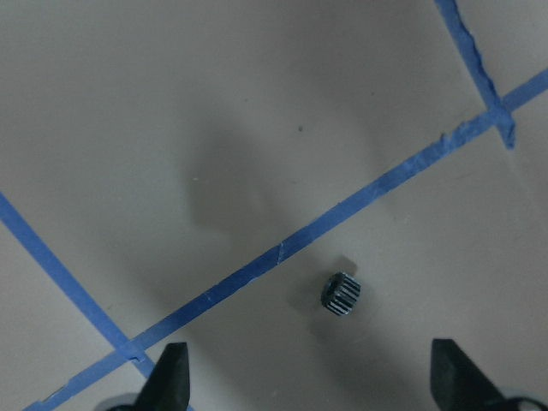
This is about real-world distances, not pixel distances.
Kindly provide the distance between pixel column 63, row 252 and pixel column 349, row 209. Round it.
=> 16 cm
Kindly provide the distance between pixel column 198, row 342 and pixel column 169, row 92. Round it.
=> 14 cm
distance camera pixel column 271, row 199
Round it.
=> 21 cm
Guess how far pixel column 63, row 252 is from the lens. Round it.
=> 21 cm
depth of pixel column 234, row 211
Round it.
=> 21 cm
